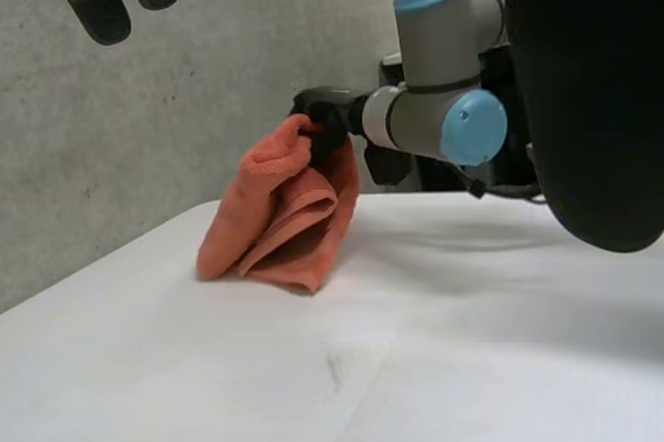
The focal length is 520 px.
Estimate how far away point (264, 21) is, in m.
1.241
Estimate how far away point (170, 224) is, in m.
0.916
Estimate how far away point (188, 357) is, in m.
0.478
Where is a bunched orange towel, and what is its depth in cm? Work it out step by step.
Position in the image: (278, 213)
Edges: (230, 186), (342, 241)
Span in the image = √((342 - 230)² + (241 - 186)²) = 125 px
Real span ≈ 14.4 cm
Depth = focal length × real span / span in the image = 520 × 14.4 / 125 = 59.9 cm
